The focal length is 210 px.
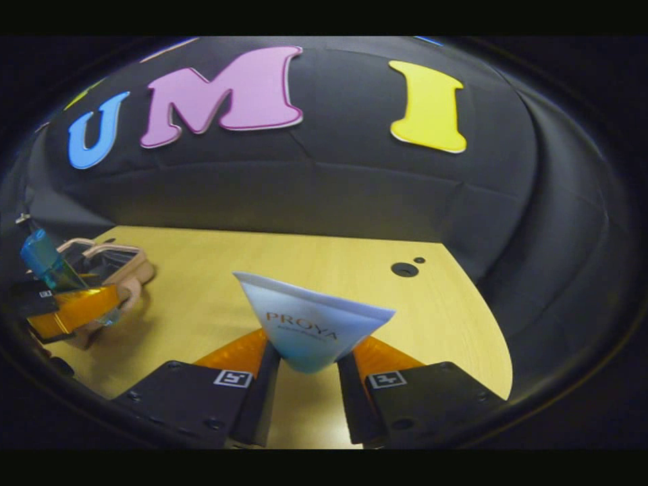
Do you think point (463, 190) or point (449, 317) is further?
point (463, 190)

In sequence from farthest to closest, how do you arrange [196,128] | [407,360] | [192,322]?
[196,128], [192,322], [407,360]

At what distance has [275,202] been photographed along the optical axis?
0.411 meters

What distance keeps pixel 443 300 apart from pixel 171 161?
619 millimetres

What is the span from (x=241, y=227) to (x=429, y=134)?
18.97 inches

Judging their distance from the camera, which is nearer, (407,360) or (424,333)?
(407,360)

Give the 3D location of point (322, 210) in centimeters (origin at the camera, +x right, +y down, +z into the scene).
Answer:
(-0.1, -7.6, 42.4)

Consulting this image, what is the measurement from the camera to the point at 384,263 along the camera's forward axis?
14.52 inches

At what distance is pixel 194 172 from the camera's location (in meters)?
0.347

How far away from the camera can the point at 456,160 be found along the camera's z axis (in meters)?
0.314

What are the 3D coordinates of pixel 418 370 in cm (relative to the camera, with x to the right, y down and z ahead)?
(4.6, 6.4, 6.7)

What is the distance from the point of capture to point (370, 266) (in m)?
0.357

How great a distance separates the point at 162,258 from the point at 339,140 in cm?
44.7

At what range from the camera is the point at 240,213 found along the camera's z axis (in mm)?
432

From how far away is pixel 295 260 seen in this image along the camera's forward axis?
0.358m

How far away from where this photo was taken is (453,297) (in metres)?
0.281

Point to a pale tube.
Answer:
(312, 327)

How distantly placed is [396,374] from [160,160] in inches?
21.95
